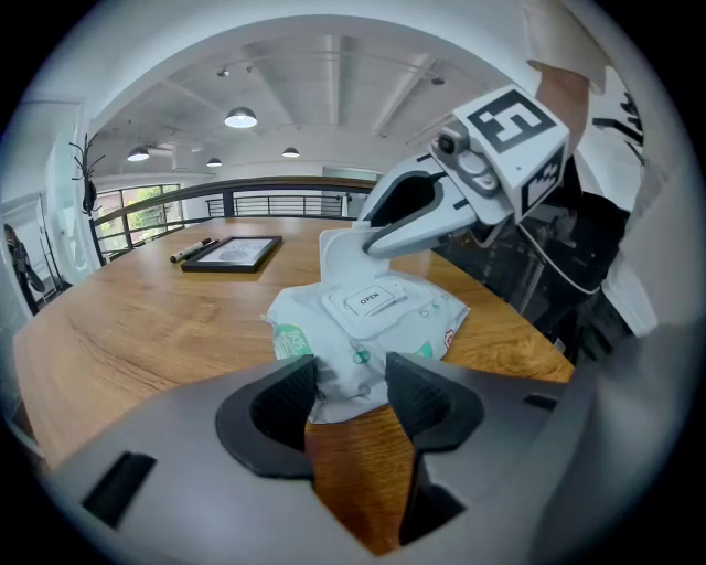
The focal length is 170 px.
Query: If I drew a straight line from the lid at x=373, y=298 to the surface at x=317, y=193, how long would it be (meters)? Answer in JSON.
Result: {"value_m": 6.87}
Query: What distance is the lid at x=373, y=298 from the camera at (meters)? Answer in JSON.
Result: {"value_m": 0.15}
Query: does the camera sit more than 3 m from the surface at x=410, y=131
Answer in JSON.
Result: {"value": true}
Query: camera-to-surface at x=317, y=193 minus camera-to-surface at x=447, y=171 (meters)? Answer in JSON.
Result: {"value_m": 5.91}
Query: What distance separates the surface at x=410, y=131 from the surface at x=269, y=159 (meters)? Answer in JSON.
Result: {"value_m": 5.26}
